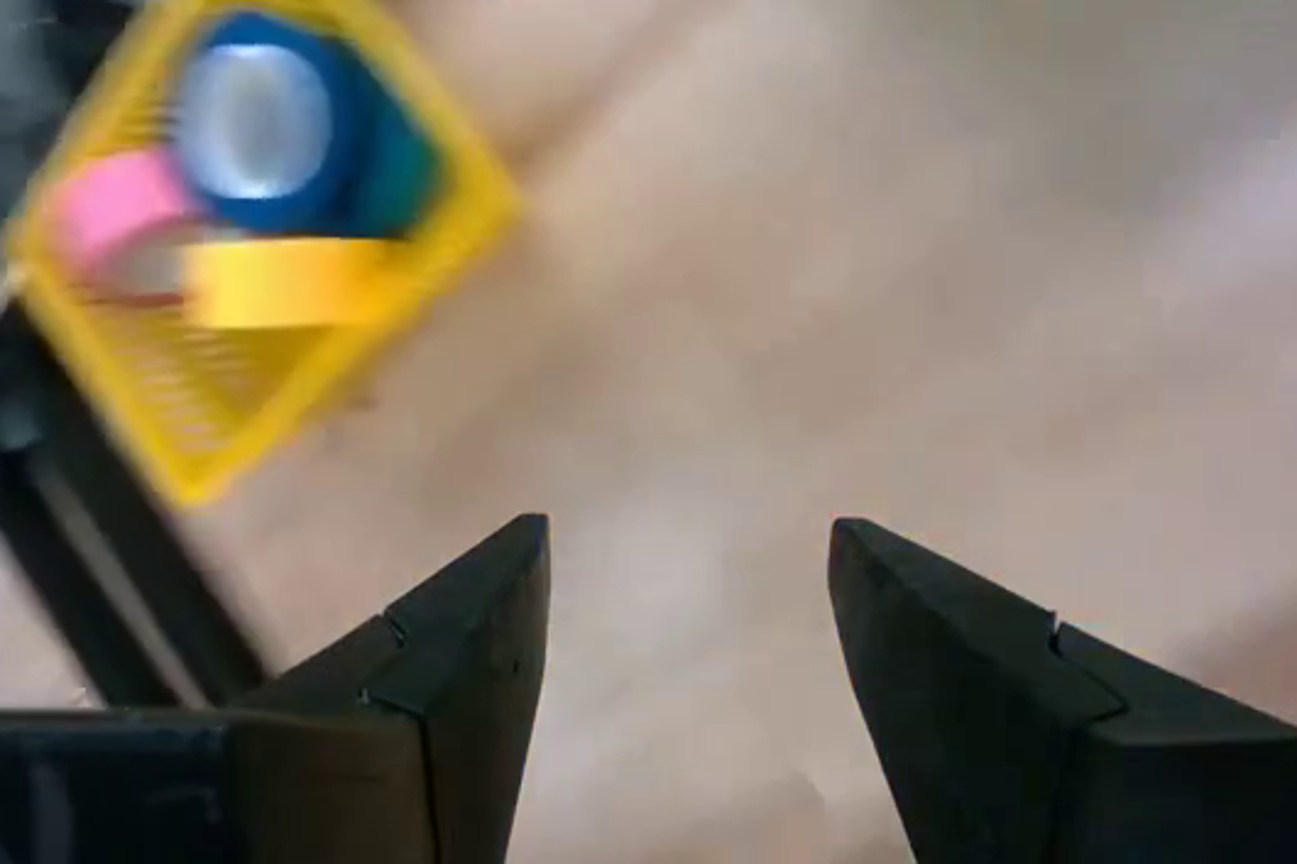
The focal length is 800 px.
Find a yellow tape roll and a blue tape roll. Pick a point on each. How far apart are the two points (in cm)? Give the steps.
Yellow tape roll: at (267, 285), depth ≈ 18.6 cm
Blue tape roll: at (275, 101), depth ≈ 19.1 cm
Difference in the image plane ≈ 4.5 cm
Depth difference = 19.1 − 18.6 = 0.5 cm
Total distance = √(difference in the image plane² + depth difference²) = √(4.5² + 0.5²) = 4.5 cm
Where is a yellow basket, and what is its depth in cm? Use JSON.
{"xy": [204, 395], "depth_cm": 28.0}
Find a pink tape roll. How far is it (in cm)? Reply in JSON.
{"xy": [121, 204], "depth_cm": 24.2}
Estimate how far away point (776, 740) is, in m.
0.258
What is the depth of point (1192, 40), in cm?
19.2
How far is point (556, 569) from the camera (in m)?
0.276
